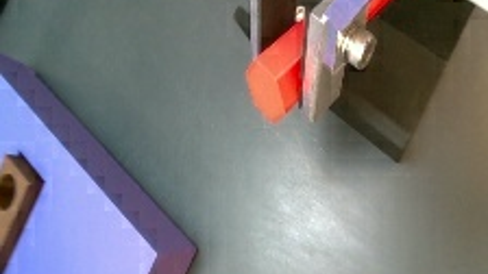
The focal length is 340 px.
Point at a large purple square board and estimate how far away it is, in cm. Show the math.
Position in the image: (96, 272)
Opposite edges: (20, 238), (186, 238)
Size in the image = 186 - 20 = 166 px
Physical size: about 11.5 cm
Depth = focal length * physical size / size in the image = 340 * 11.5 / 166 = 23.6 cm
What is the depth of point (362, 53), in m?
0.118
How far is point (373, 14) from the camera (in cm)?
18.4
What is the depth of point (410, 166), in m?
0.222
